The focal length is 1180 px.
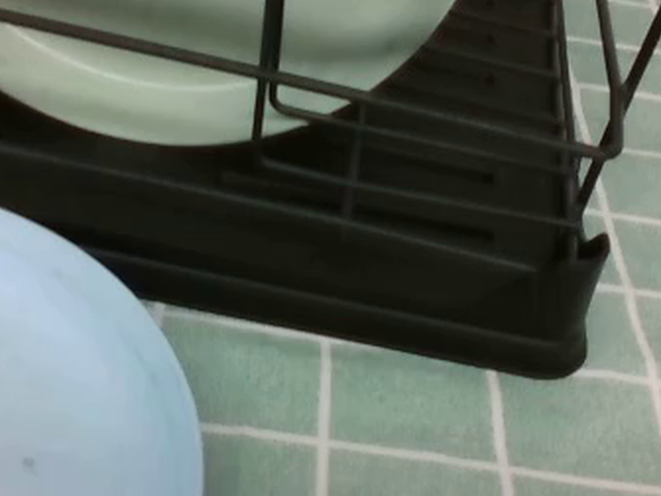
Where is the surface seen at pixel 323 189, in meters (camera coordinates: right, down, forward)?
(-0.002, -0.018, 0.368)

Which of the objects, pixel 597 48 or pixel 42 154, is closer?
pixel 42 154

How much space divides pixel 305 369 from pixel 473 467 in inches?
2.03

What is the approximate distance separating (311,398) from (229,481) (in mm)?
36

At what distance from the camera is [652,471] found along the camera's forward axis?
32.3 cm

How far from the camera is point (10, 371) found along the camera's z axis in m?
0.305

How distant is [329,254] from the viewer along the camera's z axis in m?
0.345

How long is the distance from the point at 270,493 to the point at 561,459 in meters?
0.080

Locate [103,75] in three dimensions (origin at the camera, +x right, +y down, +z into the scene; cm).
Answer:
(-7.0, -5.3, 36.4)

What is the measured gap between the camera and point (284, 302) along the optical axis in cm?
33.3

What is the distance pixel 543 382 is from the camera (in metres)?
0.338

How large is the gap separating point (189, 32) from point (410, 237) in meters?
0.090

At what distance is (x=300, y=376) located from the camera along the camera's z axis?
32.3 cm

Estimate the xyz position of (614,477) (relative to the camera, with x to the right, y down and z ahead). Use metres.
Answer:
(0.075, 0.060, 0.319)

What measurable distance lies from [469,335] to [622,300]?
62mm

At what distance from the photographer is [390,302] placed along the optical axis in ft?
1.106

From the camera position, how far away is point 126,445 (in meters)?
0.293

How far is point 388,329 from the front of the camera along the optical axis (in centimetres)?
33.6

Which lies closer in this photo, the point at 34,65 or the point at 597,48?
the point at 34,65

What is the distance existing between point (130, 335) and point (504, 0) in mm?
230
